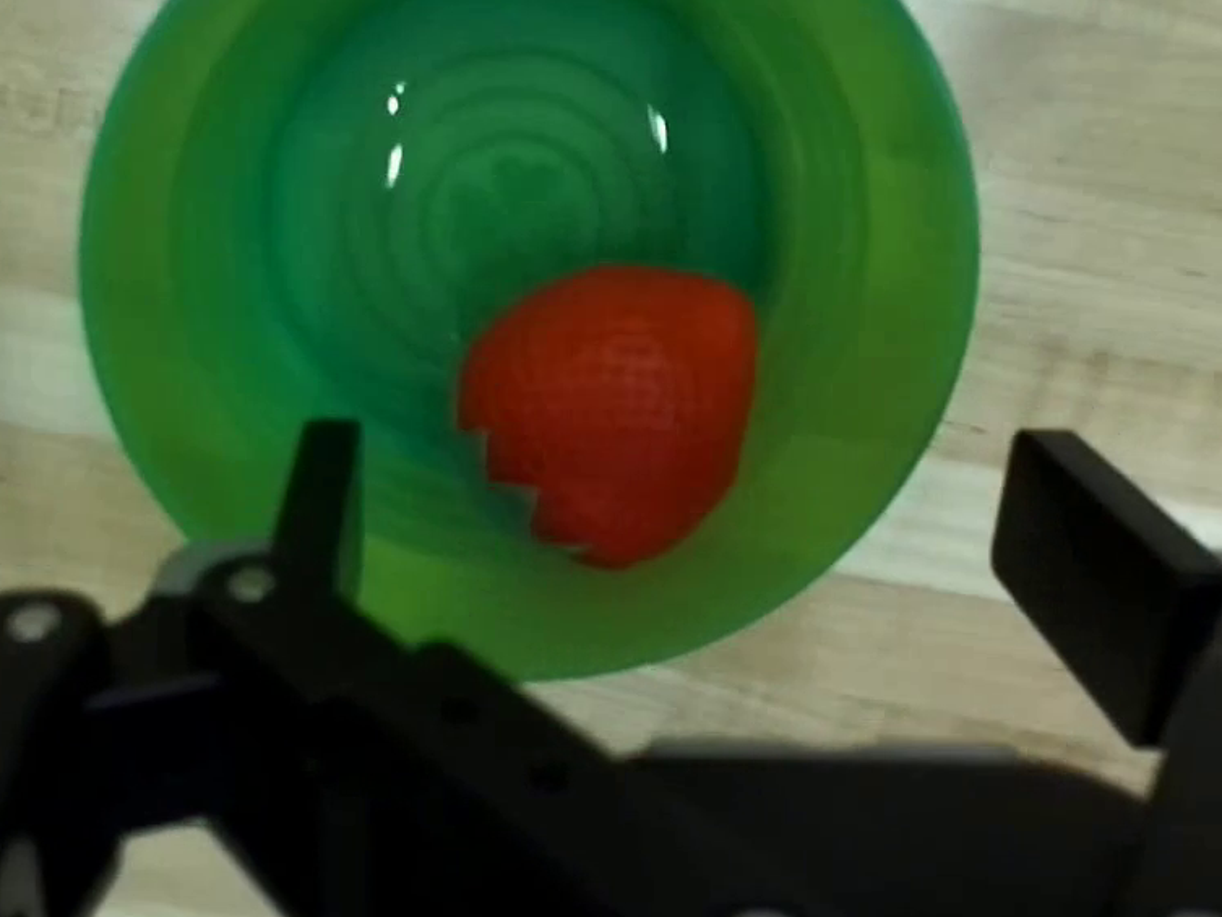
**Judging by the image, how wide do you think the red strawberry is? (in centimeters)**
around 4.3 cm

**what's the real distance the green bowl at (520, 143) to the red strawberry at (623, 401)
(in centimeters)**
around 5.0 cm

